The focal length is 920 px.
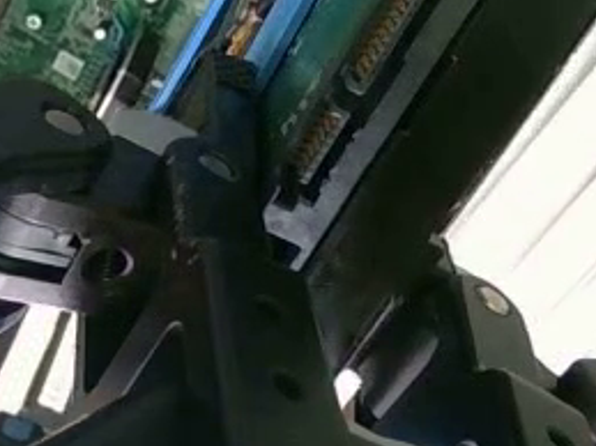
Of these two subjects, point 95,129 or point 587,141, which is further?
point 587,141

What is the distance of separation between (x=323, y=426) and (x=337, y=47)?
0.06m

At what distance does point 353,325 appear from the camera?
13.6 cm

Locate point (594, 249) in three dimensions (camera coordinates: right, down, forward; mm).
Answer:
(158, 14, 499)

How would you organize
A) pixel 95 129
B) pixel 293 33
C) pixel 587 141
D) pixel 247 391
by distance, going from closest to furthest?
1. pixel 247 391
2. pixel 95 129
3. pixel 293 33
4. pixel 587 141

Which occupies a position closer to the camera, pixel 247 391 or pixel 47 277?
pixel 247 391

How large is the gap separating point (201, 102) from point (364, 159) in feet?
0.12

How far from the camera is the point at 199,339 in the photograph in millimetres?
85

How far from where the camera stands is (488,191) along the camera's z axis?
48.2cm

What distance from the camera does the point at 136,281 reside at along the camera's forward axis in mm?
111

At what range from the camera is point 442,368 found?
12.3cm

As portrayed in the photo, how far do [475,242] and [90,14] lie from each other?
0.23 meters

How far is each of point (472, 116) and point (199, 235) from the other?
0.04 m

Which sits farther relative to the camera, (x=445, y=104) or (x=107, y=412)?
(x=445, y=104)

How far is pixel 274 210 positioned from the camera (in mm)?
127

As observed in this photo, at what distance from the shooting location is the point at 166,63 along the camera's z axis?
1.395 feet

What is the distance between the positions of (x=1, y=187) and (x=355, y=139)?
0.05 meters

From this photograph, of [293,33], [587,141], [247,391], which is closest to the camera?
[247,391]

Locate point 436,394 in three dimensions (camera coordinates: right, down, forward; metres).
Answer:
(0.018, 0.022, 0.120)

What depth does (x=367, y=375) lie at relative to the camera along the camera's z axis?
0.447ft

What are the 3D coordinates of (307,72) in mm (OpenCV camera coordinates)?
(1, -22, 130)

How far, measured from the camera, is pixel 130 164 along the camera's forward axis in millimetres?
117

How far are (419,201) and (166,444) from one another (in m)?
0.06
